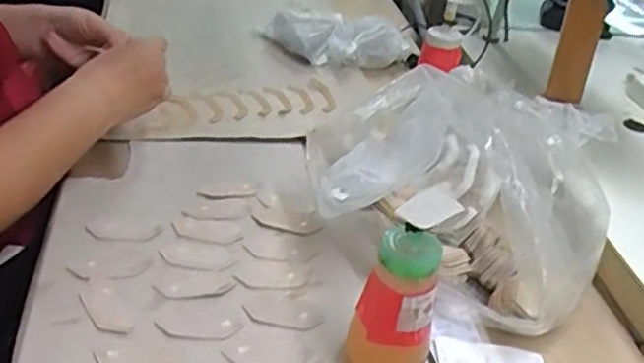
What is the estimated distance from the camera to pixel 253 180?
737 millimetres

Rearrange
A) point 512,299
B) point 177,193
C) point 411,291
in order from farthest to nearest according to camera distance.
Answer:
point 177,193, point 512,299, point 411,291

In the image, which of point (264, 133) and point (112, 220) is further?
point (264, 133)

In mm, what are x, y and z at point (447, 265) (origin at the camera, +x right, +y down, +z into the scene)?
(114, 76, 618)

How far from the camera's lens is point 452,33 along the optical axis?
840 mm

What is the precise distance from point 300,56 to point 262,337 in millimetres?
507

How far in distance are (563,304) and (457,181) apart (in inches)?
6.92

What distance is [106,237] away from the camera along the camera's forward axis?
0.645 metres

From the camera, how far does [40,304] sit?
0.570m

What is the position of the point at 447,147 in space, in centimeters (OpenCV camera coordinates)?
(13.5, -3.6, 73.1)

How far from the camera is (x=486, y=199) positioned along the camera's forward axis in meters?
0.703

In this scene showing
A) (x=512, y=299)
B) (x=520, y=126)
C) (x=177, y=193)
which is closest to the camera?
(x=512, y=299)

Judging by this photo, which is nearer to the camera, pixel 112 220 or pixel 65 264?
pixel 65 264

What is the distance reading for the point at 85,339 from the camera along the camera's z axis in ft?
1.784

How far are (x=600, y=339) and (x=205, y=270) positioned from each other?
0.367 meters

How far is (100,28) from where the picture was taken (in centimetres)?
77.5

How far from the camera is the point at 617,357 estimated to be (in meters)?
0.617

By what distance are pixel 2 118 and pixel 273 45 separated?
47.5cm

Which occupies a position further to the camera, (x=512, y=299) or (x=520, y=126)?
(x=520, y=126)

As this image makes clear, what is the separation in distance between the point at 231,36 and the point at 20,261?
0.456 meters

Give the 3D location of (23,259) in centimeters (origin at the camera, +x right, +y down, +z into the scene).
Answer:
(-31.2, 8.2, 71.0)

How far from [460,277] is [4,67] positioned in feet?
1.515

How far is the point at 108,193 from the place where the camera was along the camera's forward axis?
2.294 ft
